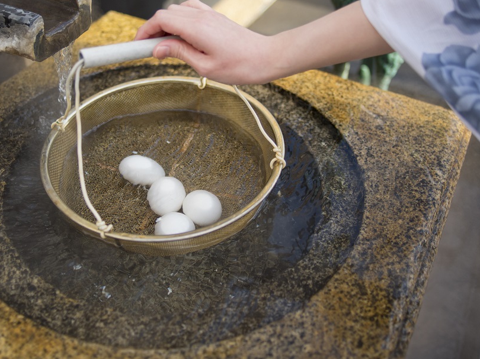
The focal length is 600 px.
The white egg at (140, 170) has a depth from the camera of 64.6 centimeters.
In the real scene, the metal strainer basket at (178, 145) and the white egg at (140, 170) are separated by 8.4 centimeters, point to point.
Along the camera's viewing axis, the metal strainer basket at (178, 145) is 71.8 centimeters out.
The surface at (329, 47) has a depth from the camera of 52.8 centimeters.
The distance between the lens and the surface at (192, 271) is 57.1 centimeters.
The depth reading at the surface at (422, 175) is 64.3 centimeters.
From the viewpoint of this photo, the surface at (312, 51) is 53.8 centimeters away.
